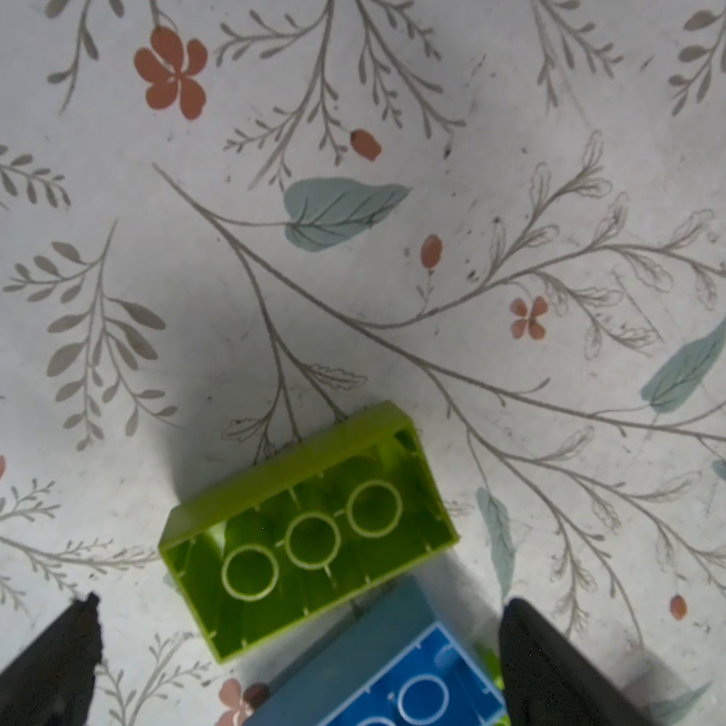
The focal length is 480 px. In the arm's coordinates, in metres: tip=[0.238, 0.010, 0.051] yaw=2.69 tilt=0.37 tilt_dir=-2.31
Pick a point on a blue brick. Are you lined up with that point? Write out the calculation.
Blue brick: at (381, 705)
Spot straight below the gripper: (287, 572)
Error right in the picture: about 0.024 m
Error up in the picture: about -0.036 m
Picture right, in the arm's axes = (cos(yaw), sin(yaw)) = (cos(2.69), sin(2.69)) = (-0.900, 0.436)
Picture up, in the arm's axes = (-sin(yaw), cos(yaw)) = (-0.436, -0.900)
Move = error right * picture right + error up * picture up = 0.024 * (-0.900, 0.436) + (-0.036) * (-0.436, -0.900) = (-0.006, 0.043) m
New position = tip + move = (0.238, 0.010) + (-0.006, 0.043) = (0.232, 0.053) m
Distance to move = sqrt((-0.006)^2 + 0.043^2) = 0.043 m
Lined up (within 0.02 m)? 0.043 >= 0.02, so no
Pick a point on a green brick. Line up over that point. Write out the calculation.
Green brick: at (309, 528)
Spot straight below the gripper: (287, 572)
Error right in the picture: about 0.006 m
Error up in the picture: about 0.008 m
Picture right, in the arm's axes = (cos(yaw), sin(yaw)) = (cos(2.69), sin(2.69)) = (-0.900, 0.436)
Picture up, in the arm's axes = (-sin(yaw), cos(yaw)) = (-0.436, -0.900)
Move = error right * picture right + error up * picture up = 0.006 * (-0.900, 0.436) + 0.008 * (-0.436, -0.900) = (-0.009, -0.005) m
New position = tip + move = (0.238, 0.010) + (-0.009, -0.005) = (0.229, 0.005) m
Distance to move = sqrt((-0.009)^2 + (-0.005)^2) = 0.010 m
Lined up to begin with (within 0.02 m)? 0.010 < 0.02, so yes
